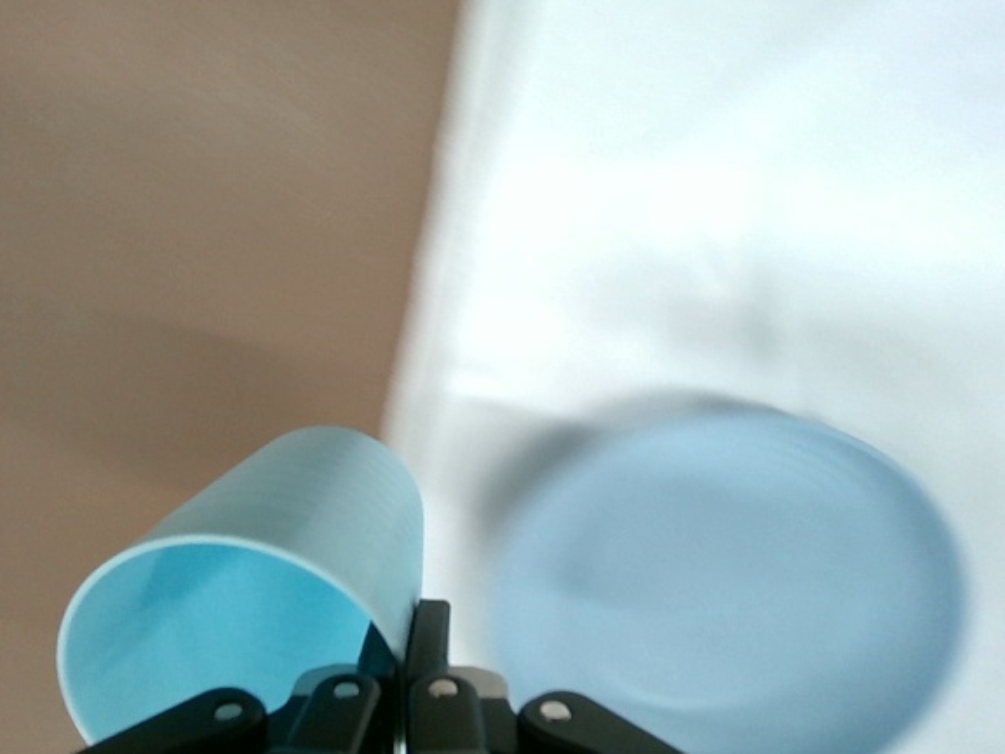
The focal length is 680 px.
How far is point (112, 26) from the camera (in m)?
0.26
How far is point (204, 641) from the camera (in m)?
0.17
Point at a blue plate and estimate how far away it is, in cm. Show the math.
Pixel: (727, 594)
Edges: (528, 504), (947, 673)
Apparent span = √((947 − 528)² + (673 − 504)²) = 452 px
True span ≈ 19.1 cm
Depth = focal length × true span / apparent span = 680 × 19.1 / 452 = 28.7 cm
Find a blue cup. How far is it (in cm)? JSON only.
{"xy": [258, 568], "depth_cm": 19.9}
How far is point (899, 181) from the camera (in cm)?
24.4
